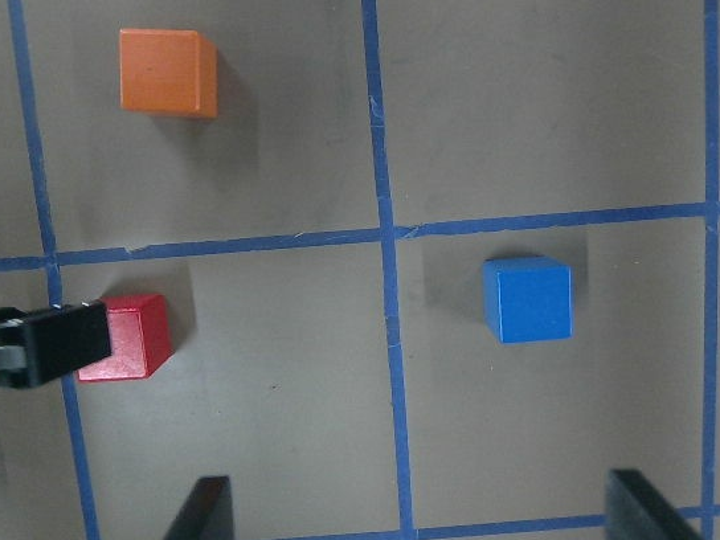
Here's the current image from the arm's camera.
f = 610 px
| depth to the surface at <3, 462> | 19 inches. |
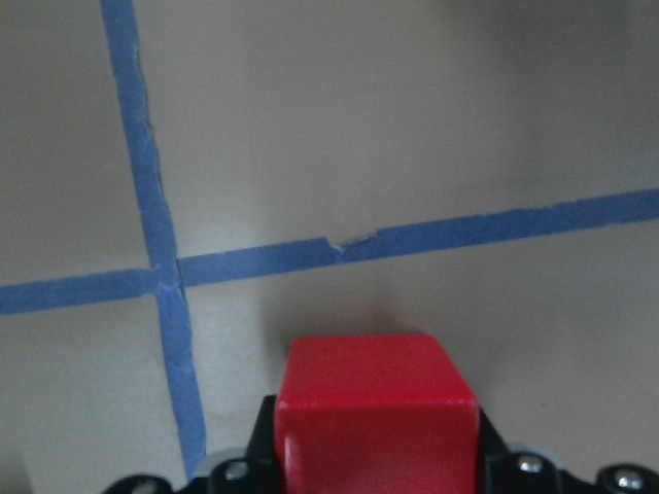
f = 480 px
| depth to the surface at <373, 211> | 6 inches. |
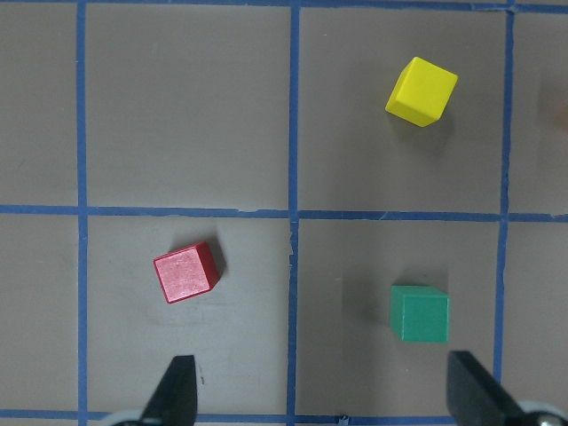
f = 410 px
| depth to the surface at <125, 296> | 18 inches. |
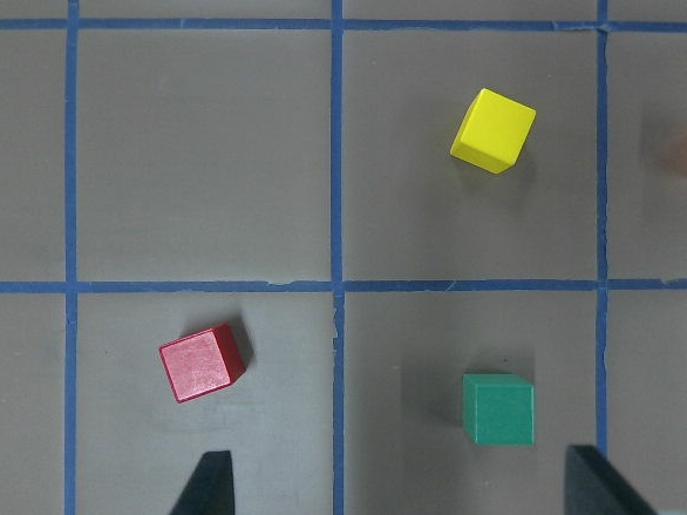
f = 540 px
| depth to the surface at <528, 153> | 20 inches. |
